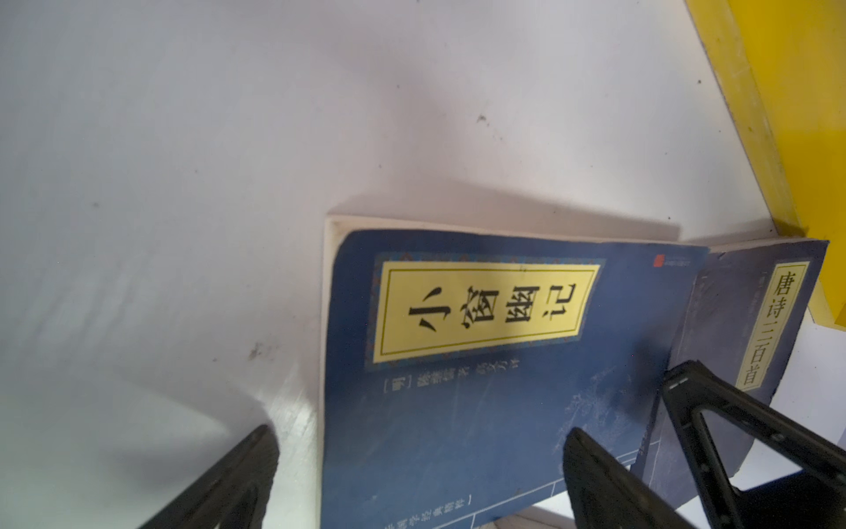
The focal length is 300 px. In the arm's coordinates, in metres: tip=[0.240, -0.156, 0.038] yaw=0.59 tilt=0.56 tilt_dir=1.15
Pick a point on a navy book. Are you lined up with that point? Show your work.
Navy book: pixel (495, 340)
Going straight down, the gripper lands at: (406, 419)
Error right in the image: about 0.034 m
Error up in the image: about 0.023 m
Image right, in the arm's axes = (cos(yaw), sin(yaw)) = (cos(0.59), sin(0.59)) = (0.831, 0.556)
Image up, in the arm's axes = (-sin(yaw), cos(yaw)) = (-0.556, 0.831)
Move = error right * image right + error up * image up = 0.034 * (0.831, 0.556) + 0.023 * (-0.556, 0.831) = (0.015, 0.038) m
New position = tip + move = (0.240, -0.156) + (0.015, 0.038) = (0.255, -0.118) m
Distance to move = sqrt(0.015^2 + 0.038^2) = 0.041 m
Lined up (within 0.02 m)? 0.041 >= 0.02, so no
